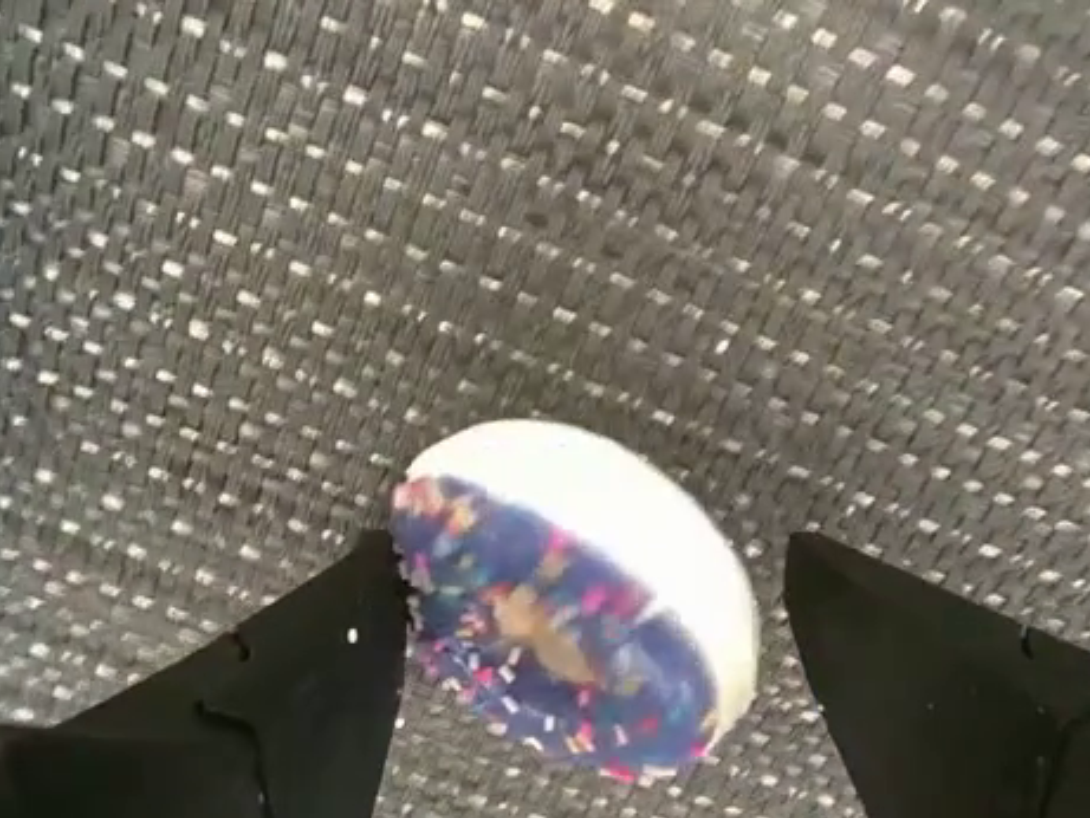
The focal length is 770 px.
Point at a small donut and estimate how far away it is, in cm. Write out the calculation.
Location: (573, 615)
Endpoints: (417, 459), (725, 732)
Span in the image = sqrt((725 - 417)^2 + (732 - 459)^2) = 412 px
Real span: about 5.0 cm
Depth = focal length * real span / span in the image = 770 * 5.0 / 412 = 9.3 cm
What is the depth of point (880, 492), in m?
0.109
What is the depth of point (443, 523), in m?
0.092
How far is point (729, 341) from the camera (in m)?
0.103
